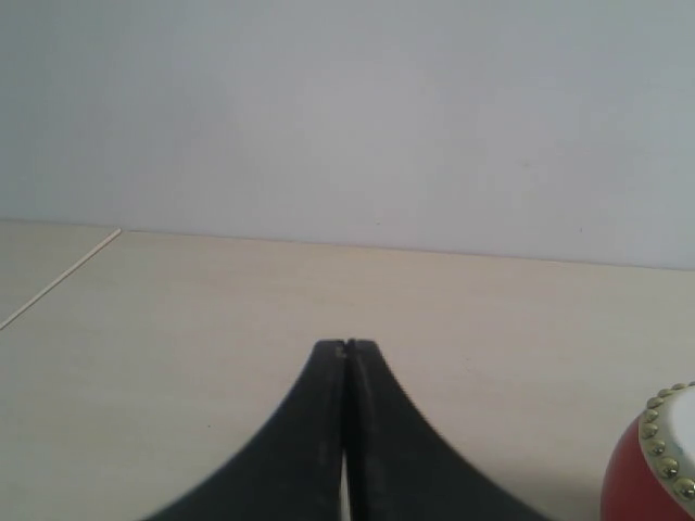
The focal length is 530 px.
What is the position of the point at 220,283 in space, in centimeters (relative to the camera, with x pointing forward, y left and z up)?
(60.0, 14.0, -5.3)

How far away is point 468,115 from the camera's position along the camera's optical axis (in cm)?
59.7

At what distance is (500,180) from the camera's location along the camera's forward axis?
0.630m

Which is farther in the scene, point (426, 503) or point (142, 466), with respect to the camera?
point (142, 466)

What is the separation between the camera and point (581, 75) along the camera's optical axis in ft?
1.855

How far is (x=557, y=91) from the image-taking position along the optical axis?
57.5 cm

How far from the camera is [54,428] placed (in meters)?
0.395

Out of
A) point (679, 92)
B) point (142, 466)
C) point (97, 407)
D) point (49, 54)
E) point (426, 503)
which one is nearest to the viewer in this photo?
point (426, 503)

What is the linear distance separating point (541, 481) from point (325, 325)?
23.7 cm

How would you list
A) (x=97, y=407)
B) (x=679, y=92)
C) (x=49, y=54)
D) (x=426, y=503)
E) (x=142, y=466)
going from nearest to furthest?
1. (x=426, y=503)
2. (x=142, y=466)
3. (x=97, y=407)
4. (x=679, y=92)
5. (x=49, y=54)

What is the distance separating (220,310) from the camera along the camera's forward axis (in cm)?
54.7

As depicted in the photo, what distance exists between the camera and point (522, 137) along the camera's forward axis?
60.2 centimetres

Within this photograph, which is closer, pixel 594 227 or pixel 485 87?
pixel 485 87

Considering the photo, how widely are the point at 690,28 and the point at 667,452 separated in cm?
54.6

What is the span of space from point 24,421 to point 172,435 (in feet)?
0.373

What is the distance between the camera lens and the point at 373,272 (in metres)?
0.633

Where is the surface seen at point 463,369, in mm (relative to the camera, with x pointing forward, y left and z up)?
(468, -103, -116)

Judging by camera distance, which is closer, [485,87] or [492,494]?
[492,494]

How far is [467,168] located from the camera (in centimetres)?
62.8

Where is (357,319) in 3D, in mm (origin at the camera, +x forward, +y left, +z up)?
(538, -12, -84)

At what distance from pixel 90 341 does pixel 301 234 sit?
0.937 ft

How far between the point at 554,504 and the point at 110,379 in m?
0.347

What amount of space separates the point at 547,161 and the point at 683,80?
151 mm
